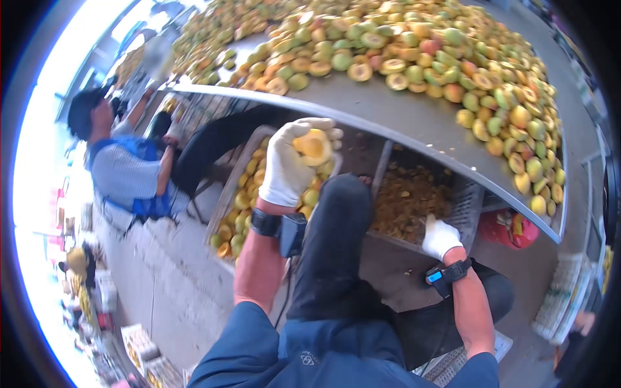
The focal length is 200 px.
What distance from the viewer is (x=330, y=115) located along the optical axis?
17.37 inches

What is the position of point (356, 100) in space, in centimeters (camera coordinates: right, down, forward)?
(10.8, -27.0, 48.2)

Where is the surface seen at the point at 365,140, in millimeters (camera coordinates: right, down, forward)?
(211, -262, 824)

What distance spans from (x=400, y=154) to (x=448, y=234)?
0.507m

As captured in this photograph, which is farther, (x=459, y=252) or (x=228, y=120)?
(x=228, y=120)

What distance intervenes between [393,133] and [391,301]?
651 mm

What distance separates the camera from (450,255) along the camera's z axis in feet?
1.081

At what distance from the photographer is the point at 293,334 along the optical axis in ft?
1.234

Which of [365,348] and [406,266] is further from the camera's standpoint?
[406,266]

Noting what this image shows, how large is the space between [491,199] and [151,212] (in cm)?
125.5

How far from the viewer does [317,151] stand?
30.4 centimetres

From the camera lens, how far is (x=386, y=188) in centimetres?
76.5

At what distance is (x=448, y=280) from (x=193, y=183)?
872mm

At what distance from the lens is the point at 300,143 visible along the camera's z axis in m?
0.292

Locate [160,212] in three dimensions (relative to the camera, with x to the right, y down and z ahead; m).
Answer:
(-0.681, 0.051, 0.668)

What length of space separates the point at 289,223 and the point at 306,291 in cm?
20.9

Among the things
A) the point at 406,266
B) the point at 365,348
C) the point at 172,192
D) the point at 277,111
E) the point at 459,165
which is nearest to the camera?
the point at 365,348

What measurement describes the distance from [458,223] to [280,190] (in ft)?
2.034

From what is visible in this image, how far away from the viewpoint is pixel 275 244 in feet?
1.023

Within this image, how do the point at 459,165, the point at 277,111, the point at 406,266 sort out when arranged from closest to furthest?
the point at 459,165 < the point at 406,266 < the point at 277,111

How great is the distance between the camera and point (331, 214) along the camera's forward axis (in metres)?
0.359

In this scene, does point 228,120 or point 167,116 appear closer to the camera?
point 228,120

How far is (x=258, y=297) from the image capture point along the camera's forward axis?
29.9 centimetres
